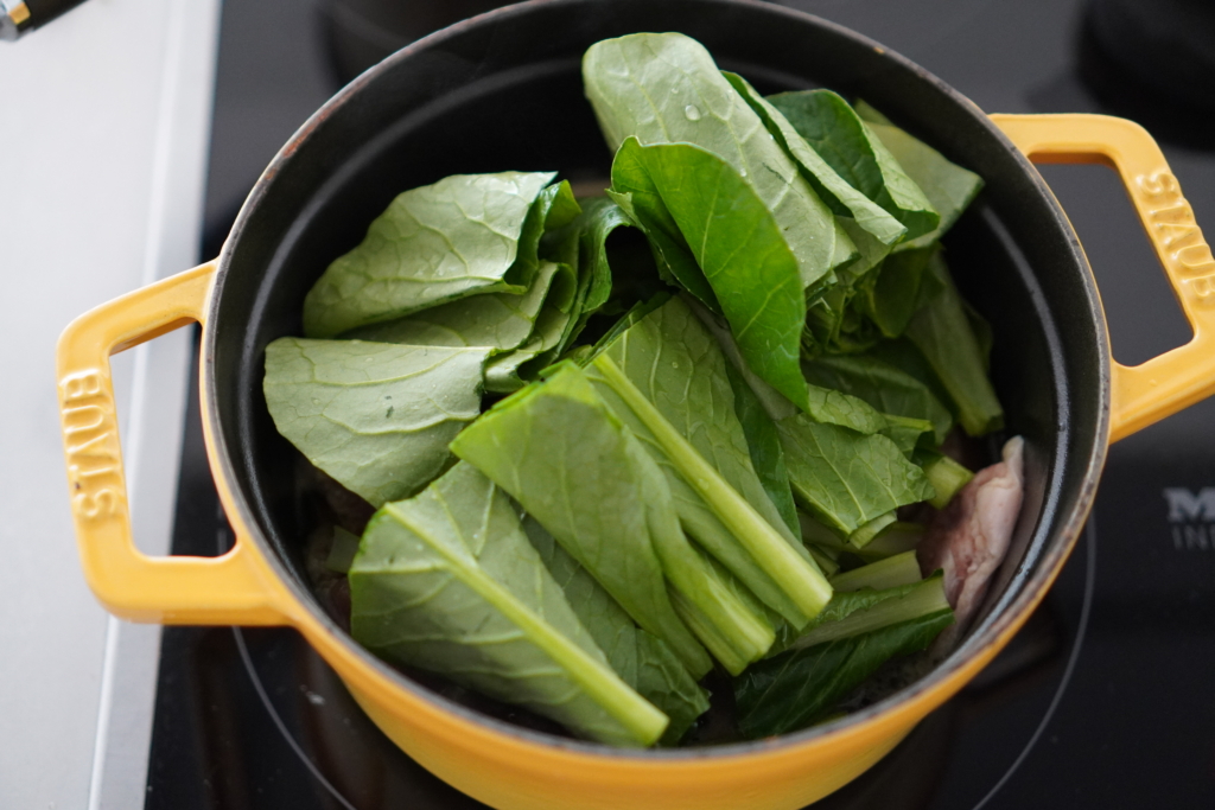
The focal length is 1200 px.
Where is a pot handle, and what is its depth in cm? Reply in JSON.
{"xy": [108, 484], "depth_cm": 28.5}
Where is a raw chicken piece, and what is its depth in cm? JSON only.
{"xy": [974, 536], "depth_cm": 34.6}
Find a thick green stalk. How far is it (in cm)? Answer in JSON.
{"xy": [553, 644], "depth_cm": 28.1}
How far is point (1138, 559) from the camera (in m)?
0.377
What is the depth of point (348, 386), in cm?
32.3
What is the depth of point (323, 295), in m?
0.351
